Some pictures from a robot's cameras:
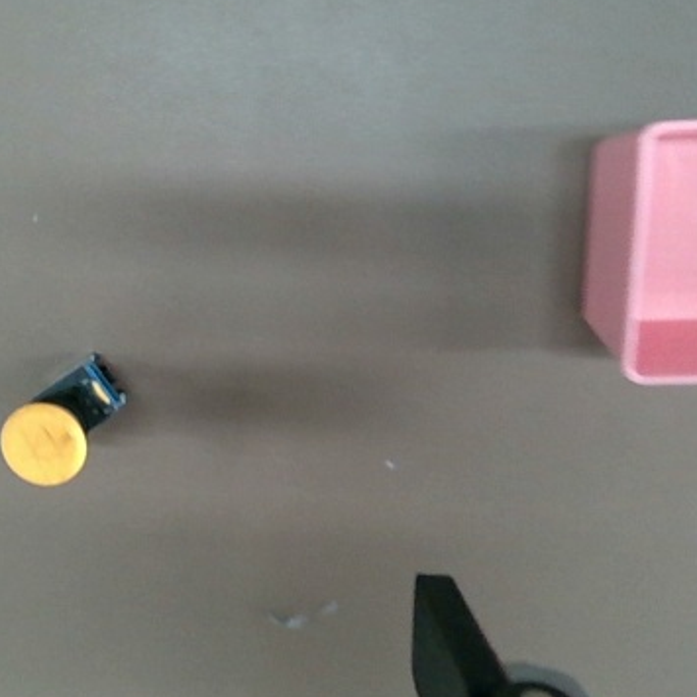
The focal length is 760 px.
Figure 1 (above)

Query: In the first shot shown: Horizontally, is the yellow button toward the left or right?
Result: left
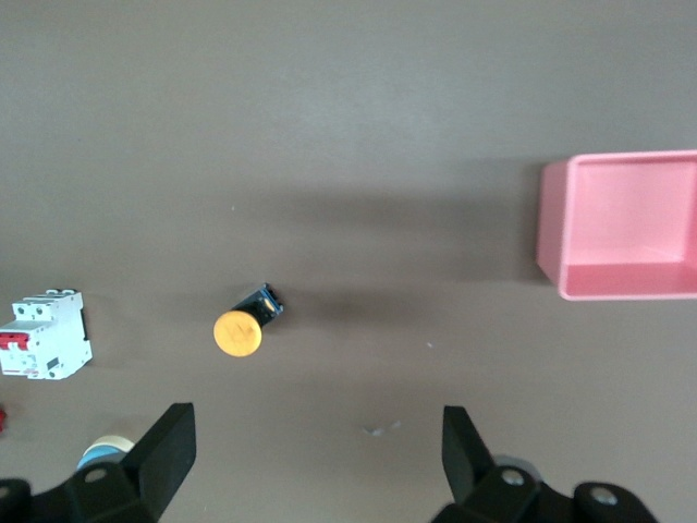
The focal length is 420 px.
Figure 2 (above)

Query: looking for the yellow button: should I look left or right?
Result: left
